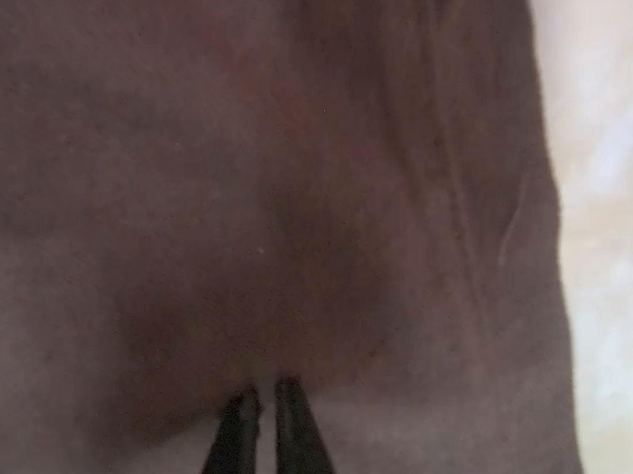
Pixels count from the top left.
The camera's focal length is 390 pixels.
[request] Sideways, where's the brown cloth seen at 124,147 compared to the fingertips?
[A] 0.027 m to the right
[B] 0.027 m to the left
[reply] B
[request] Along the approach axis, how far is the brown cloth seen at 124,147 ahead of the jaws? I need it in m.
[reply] 0.008 m
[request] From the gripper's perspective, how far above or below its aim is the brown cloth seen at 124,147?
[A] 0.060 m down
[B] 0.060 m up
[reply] B
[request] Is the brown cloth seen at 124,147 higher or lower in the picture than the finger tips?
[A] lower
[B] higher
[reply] B
